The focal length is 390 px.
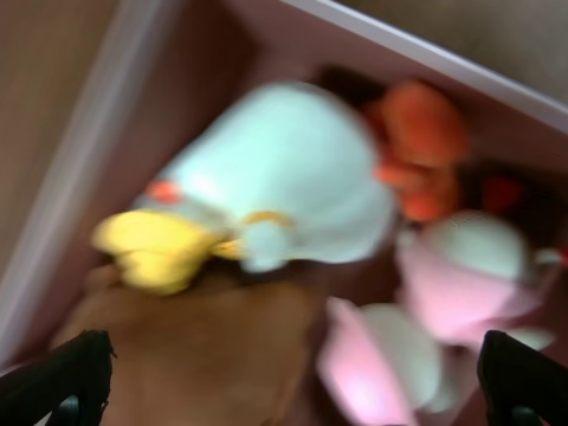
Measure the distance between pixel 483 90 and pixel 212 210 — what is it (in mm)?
103

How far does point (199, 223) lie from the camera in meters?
0.157

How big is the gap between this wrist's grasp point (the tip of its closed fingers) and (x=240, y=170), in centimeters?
7.4

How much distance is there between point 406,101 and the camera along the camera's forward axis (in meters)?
0.124

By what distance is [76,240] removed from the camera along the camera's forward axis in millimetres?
165

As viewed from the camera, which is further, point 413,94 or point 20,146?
point 20,146

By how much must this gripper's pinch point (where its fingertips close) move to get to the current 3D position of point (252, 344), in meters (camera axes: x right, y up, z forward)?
(-0.015, -0.019, 0.058)

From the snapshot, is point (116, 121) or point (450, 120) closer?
point (450, 120)

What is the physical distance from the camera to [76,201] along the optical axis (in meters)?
0.155

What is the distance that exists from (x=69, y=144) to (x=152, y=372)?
0.177 m

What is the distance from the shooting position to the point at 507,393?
8.1cm

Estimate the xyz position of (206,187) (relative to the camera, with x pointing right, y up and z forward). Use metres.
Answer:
(-0.030, 0.010, 0.153)

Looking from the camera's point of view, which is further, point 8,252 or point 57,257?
point 8,252

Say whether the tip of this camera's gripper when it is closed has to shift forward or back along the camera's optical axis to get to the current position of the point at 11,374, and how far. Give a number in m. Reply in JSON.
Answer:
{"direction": "back", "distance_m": 0.025}

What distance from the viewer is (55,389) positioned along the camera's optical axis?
7.5 centimetres

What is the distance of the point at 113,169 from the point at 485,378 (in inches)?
5.92

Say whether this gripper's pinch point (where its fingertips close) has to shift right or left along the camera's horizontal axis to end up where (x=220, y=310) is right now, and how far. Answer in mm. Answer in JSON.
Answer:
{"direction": "left", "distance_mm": 28}

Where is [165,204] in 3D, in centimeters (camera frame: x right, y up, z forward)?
(-4.9, 0.4, 16.1)

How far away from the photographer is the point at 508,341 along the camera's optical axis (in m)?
0.082

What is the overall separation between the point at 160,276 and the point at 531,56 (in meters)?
0.194

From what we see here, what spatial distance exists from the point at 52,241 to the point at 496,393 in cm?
16.1

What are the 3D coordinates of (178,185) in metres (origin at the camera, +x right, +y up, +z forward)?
(-0.043, 0.011, 0.160)

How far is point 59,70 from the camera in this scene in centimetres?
25.3

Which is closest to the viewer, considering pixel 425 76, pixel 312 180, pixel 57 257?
pixel 425 76

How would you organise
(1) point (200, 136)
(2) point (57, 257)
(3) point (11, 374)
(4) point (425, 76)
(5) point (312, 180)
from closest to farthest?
(3) point (11, 374), (4) point (425, 76), (5) point (312, 180), (2) point (57, 257), (1) point (200, 136)

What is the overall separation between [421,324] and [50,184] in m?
0.244

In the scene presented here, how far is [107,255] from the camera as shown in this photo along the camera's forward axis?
0.184 meters
